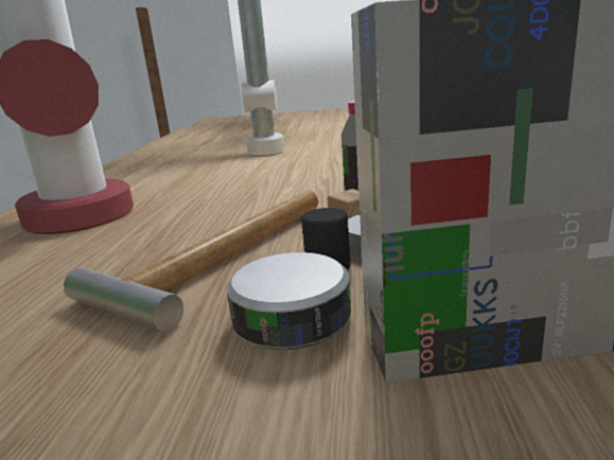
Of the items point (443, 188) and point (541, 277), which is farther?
point (541, 277)

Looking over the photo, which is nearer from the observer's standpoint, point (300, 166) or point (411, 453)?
point (411, 453)

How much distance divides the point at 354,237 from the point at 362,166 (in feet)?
0.56

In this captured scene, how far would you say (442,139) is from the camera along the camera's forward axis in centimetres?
22.5

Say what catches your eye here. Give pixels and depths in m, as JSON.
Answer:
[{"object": "cylinder", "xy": [327, 234], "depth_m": 0.390}, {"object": "can", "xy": [290, 300], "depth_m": 0.298}, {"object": "box", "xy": [507, 176], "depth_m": 0.234}, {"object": "hammer", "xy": [177, 269], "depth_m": 0.400}]

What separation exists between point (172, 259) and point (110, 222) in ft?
0.78

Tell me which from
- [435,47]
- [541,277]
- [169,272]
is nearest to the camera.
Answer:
[435,47]

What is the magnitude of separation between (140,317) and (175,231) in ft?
0.72

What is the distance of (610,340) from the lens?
0.901ft

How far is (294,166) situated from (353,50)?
556 millimetres

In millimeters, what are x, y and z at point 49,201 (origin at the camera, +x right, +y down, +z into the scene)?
(-306, -33, 579)

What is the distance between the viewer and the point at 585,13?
8.33 inches

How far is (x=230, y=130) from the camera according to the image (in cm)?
127.7

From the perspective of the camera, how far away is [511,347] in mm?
269

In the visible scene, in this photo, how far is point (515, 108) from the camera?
8.78 inches

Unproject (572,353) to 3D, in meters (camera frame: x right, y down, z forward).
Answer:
(0.154, 0.072, 0.275)

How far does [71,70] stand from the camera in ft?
1.77

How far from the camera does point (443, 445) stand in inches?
8.82
